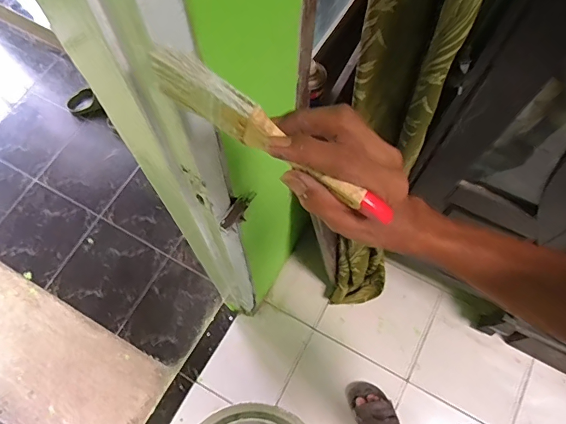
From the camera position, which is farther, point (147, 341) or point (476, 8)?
point (147, 341)

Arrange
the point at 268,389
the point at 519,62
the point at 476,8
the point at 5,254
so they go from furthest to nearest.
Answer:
the point at 5,254, the point at 268,389, the point at 519,62, the point at 476,8

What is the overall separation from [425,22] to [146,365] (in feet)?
4.09

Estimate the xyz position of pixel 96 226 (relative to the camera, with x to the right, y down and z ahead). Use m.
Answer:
(-0.677, 0.054, 1.540)

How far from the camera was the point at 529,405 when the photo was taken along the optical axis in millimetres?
1342

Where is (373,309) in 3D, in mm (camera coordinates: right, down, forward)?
(285, 307, 1365)

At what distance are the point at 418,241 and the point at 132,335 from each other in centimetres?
128.7

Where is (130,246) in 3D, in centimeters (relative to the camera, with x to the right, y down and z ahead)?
(-54.1, 12.3, 151.2)

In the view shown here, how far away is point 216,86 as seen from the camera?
0.26 metres

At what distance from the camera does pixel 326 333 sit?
1.36 m

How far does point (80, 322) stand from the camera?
1421mm

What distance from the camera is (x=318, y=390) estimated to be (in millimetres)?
1312

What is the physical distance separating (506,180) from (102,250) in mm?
1274

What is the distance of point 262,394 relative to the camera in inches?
51.23

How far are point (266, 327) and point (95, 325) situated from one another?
576 mm

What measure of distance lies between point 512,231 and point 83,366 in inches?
51.20

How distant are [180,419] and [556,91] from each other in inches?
49.39

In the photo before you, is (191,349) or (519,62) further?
(191,349)

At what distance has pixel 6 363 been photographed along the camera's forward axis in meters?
1.38

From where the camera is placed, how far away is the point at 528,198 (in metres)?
0.89

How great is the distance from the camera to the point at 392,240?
341 mm

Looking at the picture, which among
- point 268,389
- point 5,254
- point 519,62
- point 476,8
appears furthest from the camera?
point 5,254

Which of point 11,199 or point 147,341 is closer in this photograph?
point 147,341
